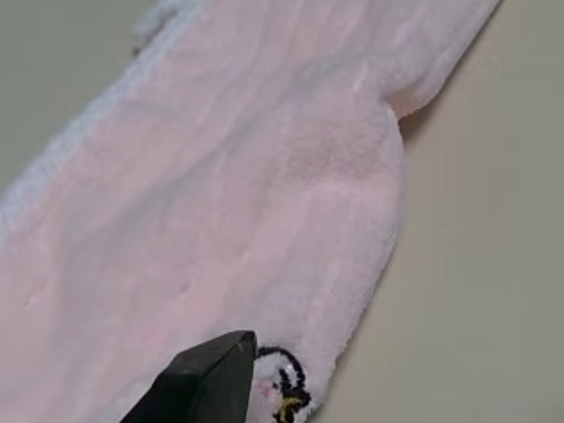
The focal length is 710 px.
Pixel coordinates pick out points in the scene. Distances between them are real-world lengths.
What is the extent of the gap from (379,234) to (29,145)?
0.463 ft

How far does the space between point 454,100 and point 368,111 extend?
0.176 feet

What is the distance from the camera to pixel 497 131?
0.735 ft

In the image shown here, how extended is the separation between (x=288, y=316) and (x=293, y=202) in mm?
36

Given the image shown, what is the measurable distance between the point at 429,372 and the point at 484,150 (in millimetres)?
82

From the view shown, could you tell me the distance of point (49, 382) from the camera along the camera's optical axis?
0.175 meters

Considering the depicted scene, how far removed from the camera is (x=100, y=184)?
0.699ft

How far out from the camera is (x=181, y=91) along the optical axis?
0.239m

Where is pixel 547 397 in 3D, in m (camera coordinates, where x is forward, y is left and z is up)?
(0.157, -0.063, -0.044)

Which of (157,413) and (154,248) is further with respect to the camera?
(154,248)

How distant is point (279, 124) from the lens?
0.199m

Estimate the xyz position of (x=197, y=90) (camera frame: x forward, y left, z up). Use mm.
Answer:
(239, 26, 39)

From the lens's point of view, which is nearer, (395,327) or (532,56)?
(395,327)

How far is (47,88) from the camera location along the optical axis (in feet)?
0.950

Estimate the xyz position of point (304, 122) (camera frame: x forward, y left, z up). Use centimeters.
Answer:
(19.7, -0.7, 2.4)

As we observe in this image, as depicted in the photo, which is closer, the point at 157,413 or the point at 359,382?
the point at 157,413

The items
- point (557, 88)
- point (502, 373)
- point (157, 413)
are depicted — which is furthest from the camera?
point (557, 88)

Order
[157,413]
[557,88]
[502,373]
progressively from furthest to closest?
[557,88], [502,373], [157,413]

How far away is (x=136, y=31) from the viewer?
11.81 inches

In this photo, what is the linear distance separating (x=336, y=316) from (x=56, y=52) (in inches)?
7.53

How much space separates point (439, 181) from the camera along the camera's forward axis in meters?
0.213

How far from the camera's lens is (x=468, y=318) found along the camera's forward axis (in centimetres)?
17.7

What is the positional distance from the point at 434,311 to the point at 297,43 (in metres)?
0.113
